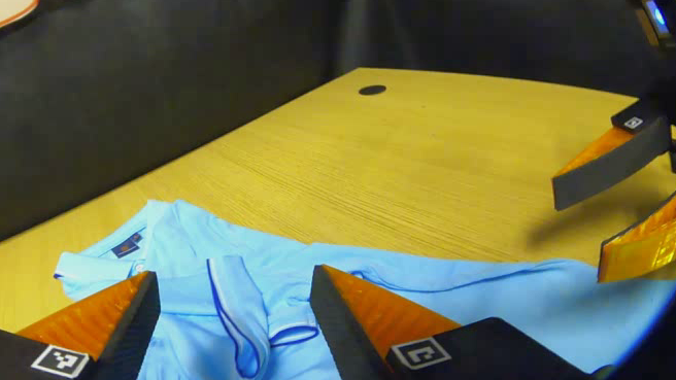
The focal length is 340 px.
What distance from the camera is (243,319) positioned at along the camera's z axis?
0.628 feet

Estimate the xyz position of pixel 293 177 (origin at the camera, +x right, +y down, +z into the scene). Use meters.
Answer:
(-0.049, -0.015, 0.362)

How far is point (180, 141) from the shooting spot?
0.460m

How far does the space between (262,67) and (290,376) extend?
0.524m

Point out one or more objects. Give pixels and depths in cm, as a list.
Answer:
- shirt [292,339]: 18.7 cm
- piped placket [235,319]: 19.0 cm

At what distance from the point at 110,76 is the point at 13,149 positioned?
187 millimetres

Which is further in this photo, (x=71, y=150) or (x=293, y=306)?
(x=71, y=150)

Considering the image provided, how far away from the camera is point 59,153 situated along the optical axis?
1.074ft

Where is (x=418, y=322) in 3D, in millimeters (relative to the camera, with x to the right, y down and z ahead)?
(32, 52, 105)

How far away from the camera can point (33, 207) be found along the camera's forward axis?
32.1cm

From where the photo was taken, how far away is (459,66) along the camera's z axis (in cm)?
63.9

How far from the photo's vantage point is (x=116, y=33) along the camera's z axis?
1.068 feet

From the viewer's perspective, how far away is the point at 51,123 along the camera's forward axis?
0.304 meters

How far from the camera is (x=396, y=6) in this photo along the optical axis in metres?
0.564

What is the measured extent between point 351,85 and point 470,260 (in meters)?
0.479

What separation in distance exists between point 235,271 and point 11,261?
32.2cm

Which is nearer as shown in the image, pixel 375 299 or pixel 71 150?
pixel 375 299

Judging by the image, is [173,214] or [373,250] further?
[173,214]
